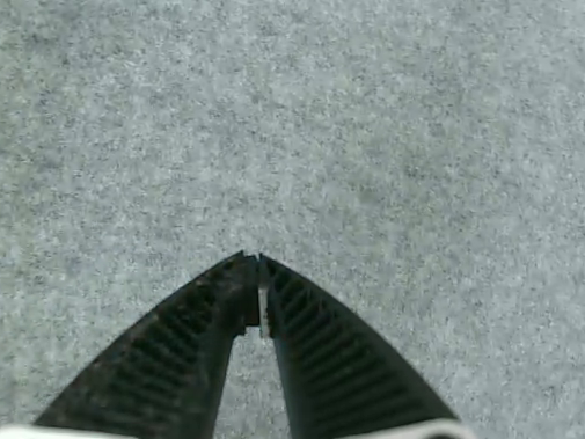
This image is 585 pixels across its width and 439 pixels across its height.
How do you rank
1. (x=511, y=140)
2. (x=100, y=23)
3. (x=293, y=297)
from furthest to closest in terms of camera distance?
(x=511, y=140) > (x=100, y=23) > (x=293, y=297)

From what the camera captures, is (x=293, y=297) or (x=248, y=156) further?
(x=248, y=156)

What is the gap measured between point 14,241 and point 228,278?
143 millimetres

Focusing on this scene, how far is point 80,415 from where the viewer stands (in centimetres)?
8.4

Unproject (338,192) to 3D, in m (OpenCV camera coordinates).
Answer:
(0.025, -0.014, 0.280)

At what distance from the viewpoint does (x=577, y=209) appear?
33.7 cm

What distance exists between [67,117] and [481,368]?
0.842 ft

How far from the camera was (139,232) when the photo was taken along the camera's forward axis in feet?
0.795

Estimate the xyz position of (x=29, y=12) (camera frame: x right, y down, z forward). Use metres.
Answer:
(-0.117, -0.092, 0.229)

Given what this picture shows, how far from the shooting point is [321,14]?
0.920ft

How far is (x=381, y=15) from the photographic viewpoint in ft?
0.963

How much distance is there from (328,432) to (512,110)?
0.946 feet

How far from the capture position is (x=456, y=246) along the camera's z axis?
0.305 meters

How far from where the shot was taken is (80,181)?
0.768ft

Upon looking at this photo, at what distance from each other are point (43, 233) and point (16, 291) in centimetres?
2.7

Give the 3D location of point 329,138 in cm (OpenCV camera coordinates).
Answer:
(2.0, -4.3, 27.9)

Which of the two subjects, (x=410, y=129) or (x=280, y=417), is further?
(x=410, y=129)

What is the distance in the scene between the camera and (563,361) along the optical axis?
1.075 ft

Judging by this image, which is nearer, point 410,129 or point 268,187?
point 268,187

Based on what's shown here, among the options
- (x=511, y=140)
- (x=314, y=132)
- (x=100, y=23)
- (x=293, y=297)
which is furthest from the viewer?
(x=511, y=140)

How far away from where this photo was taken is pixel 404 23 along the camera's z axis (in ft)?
0.979

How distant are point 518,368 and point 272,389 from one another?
151 mm

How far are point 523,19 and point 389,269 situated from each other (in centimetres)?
17.8
